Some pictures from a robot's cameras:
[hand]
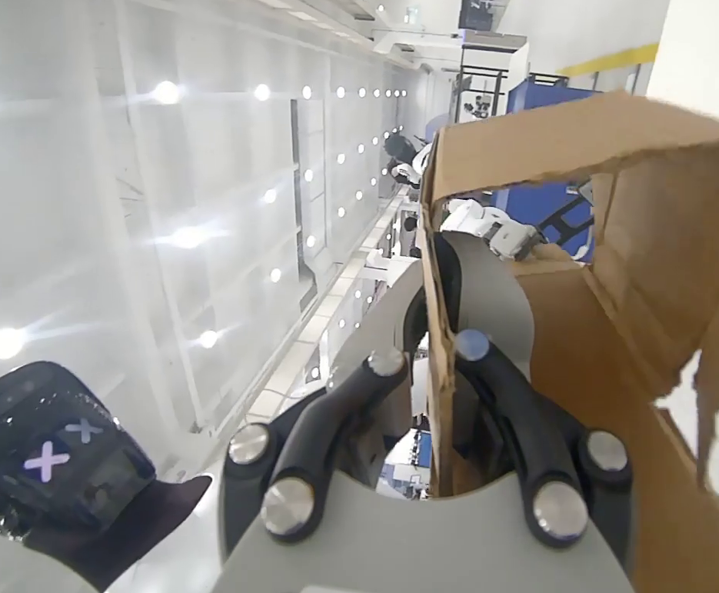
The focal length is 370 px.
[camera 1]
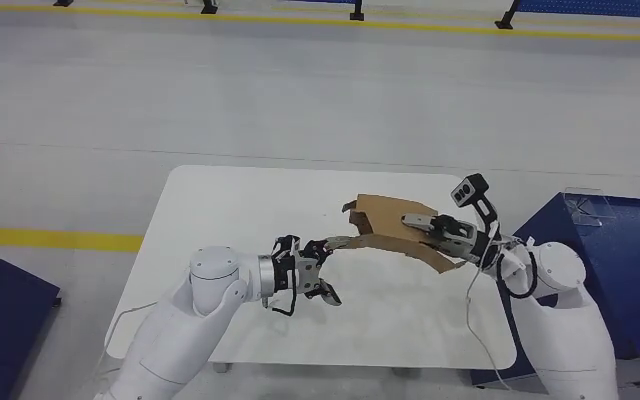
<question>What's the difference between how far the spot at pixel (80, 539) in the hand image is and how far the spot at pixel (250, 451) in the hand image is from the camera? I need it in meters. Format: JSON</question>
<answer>{"result_m": 0.378}</answer>
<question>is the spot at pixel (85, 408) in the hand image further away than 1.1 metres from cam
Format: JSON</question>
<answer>{"result": false}</answer>
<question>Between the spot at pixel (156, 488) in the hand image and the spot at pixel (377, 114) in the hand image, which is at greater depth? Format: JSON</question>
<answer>{"result": "spot at pixel (377, 114) in the hand image"}</answer>
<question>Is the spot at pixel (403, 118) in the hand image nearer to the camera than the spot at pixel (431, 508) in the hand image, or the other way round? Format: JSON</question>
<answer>{"result": "spot at pixel (431, 508) in the hand image"}</answer>
